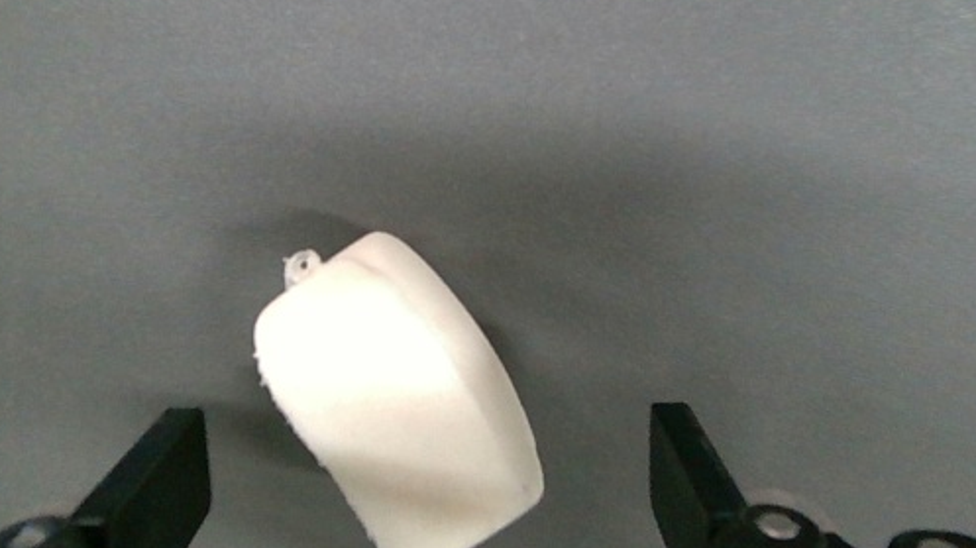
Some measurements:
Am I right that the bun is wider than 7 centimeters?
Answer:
no
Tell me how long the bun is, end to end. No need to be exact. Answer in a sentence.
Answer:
From one end to the other, the bun is roughly 7 centimeters.
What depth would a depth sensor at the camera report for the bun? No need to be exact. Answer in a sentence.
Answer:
The photo places the bun at a depth of 13 centimeters.
